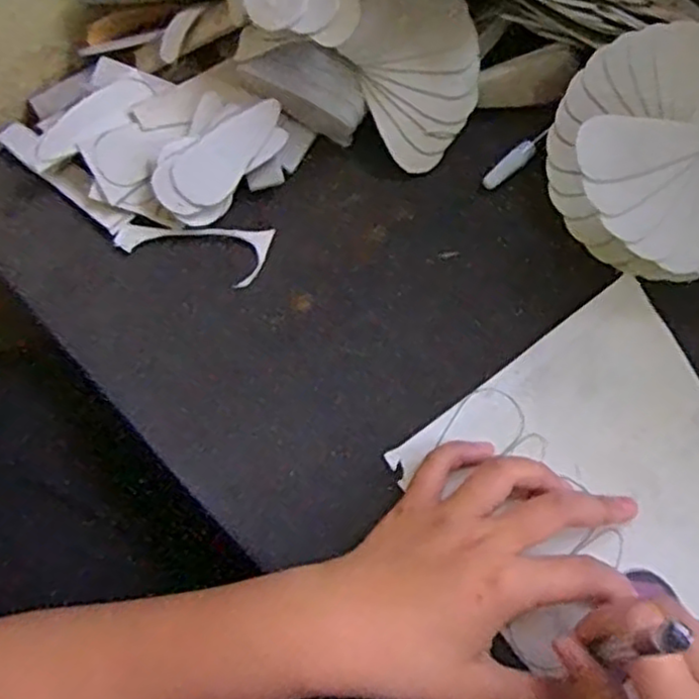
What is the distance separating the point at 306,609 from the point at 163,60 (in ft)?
1.022

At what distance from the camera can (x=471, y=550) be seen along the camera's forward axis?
310mm

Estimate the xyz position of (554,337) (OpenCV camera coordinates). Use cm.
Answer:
(10.8, -0.6, 36.9)

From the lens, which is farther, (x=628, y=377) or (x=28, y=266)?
(x=28, y=266)

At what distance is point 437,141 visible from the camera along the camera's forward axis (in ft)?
1.329

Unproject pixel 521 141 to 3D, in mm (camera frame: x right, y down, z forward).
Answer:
(100, -120, 400)

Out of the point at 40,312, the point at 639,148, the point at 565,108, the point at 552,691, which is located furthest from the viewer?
the point at 40,312

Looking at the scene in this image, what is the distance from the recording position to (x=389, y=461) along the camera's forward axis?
0.361 m

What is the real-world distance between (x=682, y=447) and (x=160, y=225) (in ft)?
0.987

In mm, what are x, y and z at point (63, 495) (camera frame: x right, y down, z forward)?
(-151, 77, 400)

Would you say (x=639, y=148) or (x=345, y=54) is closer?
(x=639, y=148)

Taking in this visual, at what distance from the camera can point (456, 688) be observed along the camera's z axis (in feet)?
0.968

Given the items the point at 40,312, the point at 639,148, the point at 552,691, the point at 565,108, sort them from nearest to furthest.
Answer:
the point at 552,691 < the point at 639,148 < the point at 565,108 < the point at 40,312

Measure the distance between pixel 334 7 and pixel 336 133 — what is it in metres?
0.072

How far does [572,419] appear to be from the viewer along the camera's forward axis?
35.7 cm

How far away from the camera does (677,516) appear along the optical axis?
0.338 metres

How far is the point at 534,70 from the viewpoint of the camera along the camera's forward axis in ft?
1.291

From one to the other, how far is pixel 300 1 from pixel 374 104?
0.237 feet

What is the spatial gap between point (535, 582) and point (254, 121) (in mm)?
269

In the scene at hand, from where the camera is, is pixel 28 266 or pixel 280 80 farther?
pixel 28 266

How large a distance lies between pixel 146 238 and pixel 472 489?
224 millimetres

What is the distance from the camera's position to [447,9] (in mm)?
378

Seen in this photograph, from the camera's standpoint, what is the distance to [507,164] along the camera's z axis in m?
0.399
